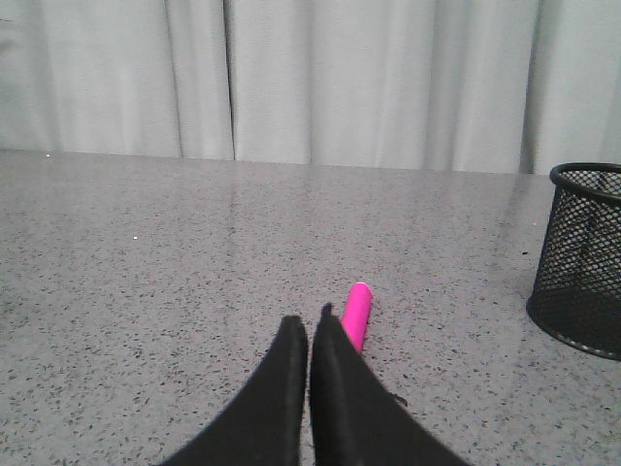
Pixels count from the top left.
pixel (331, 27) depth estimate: 61.0 cm
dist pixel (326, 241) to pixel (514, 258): 15.7 cm
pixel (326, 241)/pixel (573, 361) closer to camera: Pixel (573, 361)
